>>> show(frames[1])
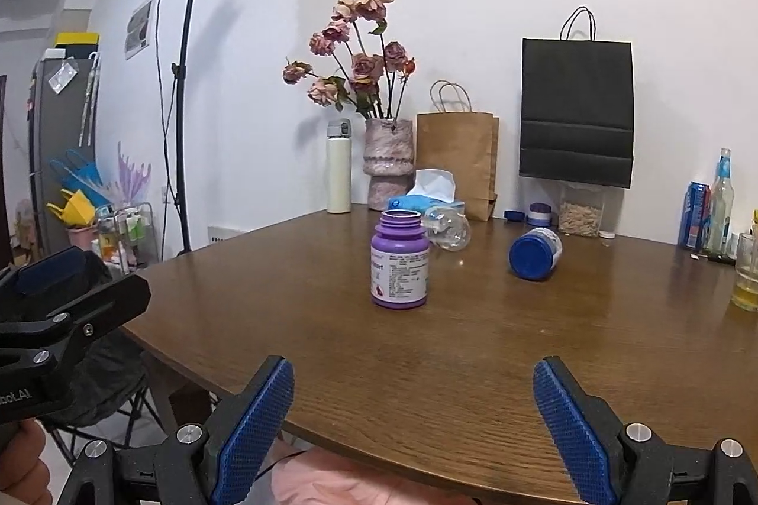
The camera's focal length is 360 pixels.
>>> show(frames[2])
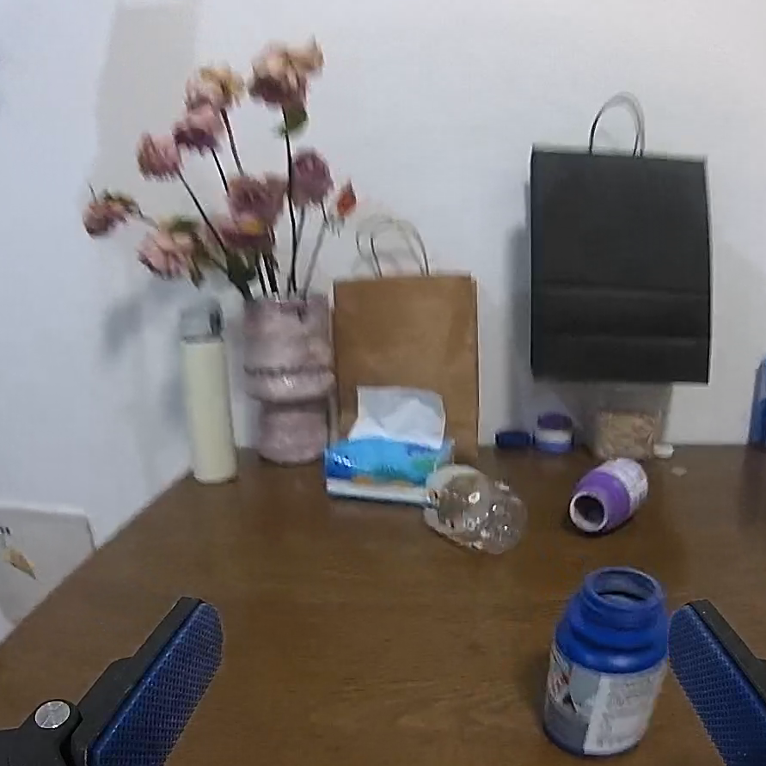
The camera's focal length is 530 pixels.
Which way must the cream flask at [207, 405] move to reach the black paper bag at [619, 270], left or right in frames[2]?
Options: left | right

right

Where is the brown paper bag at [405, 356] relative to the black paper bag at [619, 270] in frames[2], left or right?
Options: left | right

left

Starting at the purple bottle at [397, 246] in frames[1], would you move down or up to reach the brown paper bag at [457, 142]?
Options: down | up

up

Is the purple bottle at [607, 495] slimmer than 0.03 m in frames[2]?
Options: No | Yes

No

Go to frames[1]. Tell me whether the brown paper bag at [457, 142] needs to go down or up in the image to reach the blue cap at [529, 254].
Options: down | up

down

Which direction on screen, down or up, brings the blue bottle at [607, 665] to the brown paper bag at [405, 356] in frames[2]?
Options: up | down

up

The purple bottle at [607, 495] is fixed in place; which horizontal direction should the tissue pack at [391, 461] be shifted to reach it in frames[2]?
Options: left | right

right

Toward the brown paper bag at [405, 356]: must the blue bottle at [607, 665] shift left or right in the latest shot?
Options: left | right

left

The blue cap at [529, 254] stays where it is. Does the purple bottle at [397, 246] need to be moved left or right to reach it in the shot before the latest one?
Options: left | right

right

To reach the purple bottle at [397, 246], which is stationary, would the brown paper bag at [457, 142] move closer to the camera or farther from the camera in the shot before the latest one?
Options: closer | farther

closer

